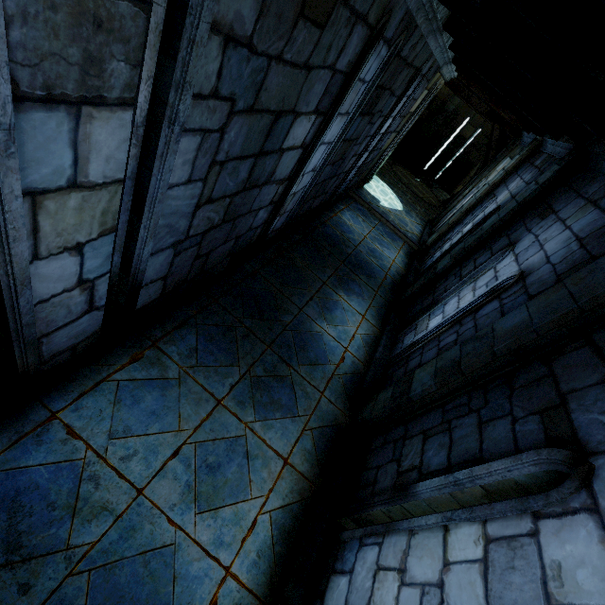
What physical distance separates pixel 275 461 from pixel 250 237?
3265 mm

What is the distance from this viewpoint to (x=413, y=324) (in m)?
5.67

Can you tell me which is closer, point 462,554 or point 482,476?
point 462,554

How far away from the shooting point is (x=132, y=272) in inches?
112

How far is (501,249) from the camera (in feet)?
16.0

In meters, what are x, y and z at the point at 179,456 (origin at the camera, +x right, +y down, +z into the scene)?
(-1.24, 1.55, 3.05)

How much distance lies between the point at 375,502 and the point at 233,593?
4.82ft

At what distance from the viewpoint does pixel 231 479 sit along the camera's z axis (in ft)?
10.4

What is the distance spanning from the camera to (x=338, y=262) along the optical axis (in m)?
7.02

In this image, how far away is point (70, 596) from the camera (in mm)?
2184

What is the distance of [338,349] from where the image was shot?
17.1 ft

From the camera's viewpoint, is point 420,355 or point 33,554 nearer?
point 33,554

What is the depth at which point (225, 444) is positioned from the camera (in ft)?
11.0

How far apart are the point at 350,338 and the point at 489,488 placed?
3.48 metres

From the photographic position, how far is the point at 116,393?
122 inches

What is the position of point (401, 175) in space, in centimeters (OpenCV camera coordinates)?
(512, -659, 1568)

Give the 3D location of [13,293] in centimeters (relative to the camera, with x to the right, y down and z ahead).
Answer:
(-178, -6, 187)

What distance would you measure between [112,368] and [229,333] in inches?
57.3

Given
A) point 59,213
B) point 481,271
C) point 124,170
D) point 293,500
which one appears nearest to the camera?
point 59,213

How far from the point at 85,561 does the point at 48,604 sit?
0.26 meters

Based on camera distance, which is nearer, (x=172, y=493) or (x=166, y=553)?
(x=166, y=553)

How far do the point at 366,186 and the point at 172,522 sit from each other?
11465 millimetres

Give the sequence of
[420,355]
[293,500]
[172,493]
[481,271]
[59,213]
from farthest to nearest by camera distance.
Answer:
[481,271] → [420,355] → [293,500] → [172,493] → [59,213]
